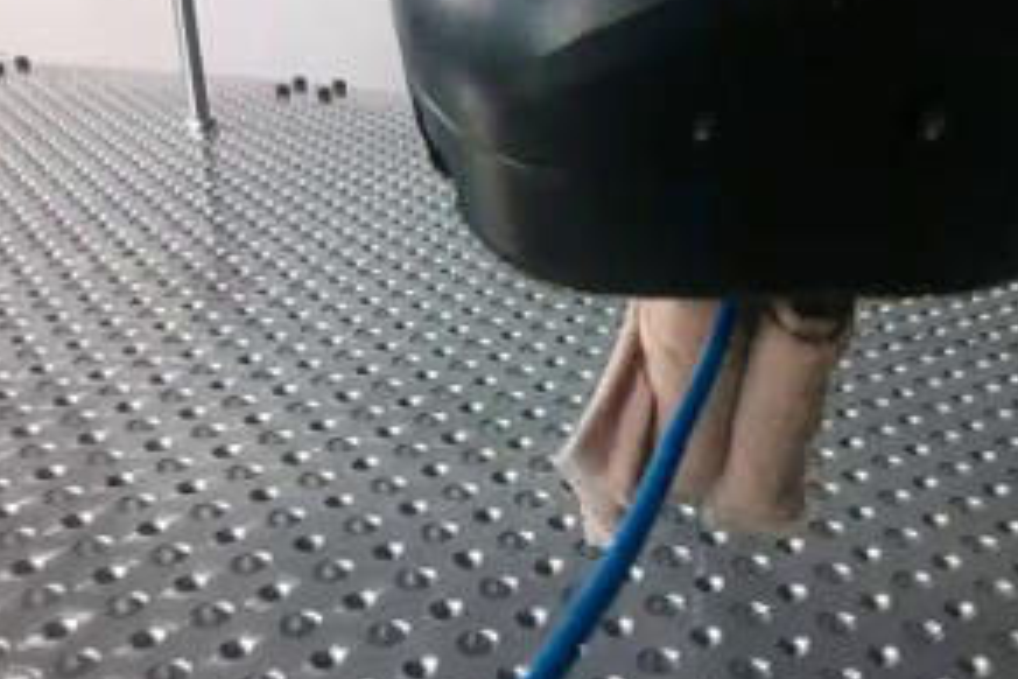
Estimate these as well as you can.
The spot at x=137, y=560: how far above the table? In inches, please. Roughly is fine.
Roughly 0 inches.

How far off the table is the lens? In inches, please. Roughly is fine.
Roughly 6 inches.

